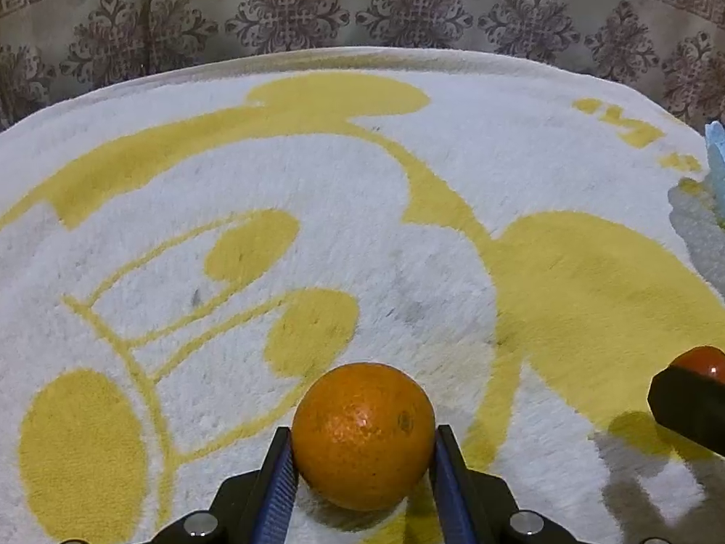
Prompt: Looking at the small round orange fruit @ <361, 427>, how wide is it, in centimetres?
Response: 4 centimetres.

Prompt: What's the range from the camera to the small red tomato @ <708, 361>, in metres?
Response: 0.11 metres.

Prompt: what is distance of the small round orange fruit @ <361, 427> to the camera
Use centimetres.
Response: 10 centimetres.

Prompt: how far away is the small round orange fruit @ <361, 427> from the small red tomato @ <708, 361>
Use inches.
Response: 4 inches.

